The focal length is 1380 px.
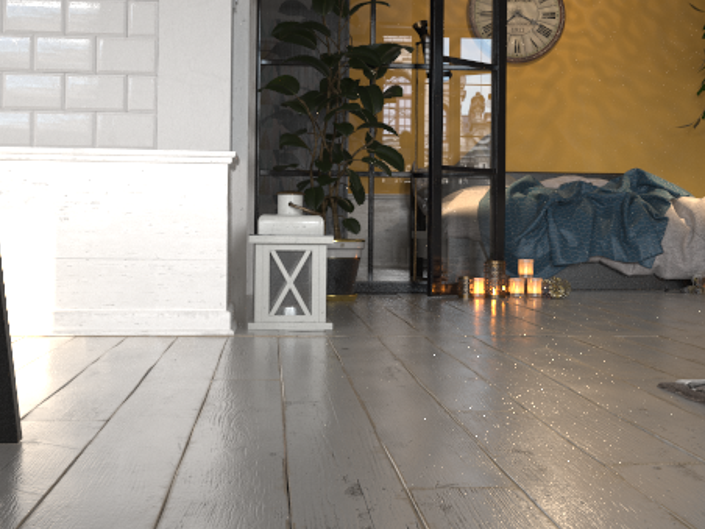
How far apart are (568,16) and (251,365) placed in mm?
7085

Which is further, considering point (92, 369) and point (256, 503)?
point (92, 369)

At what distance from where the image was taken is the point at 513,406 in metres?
2.76

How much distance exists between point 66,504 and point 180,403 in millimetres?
1006

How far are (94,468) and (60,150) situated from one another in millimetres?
2559

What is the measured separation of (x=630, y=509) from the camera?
1737 mm

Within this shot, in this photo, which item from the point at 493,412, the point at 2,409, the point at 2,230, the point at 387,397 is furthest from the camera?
the point at 2,230

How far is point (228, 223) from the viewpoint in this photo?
15.3 ft

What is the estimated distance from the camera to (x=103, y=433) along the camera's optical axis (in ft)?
7.91

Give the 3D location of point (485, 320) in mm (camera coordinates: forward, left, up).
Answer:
(5323, -517, -217)

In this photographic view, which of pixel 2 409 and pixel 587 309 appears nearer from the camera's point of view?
pixel 2 409

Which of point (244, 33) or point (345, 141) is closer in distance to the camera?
point (244, 33)

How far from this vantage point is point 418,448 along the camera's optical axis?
2230 millimetres

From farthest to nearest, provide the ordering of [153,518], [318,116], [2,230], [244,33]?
[318,116] → [244,33] → [2,230] → [153,518]

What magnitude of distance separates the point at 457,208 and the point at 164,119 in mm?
2837

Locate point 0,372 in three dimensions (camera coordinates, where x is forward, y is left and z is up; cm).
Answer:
(227, 56, -17)

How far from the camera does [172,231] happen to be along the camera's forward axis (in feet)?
14.9

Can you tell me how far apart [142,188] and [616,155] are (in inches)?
244

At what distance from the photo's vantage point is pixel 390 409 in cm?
272

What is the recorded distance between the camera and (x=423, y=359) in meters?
3.73

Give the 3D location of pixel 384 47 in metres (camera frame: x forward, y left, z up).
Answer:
(6.83, -0.16, 1.08)

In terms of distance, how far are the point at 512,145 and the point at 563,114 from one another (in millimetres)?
451

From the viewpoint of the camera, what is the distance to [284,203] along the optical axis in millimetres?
4830
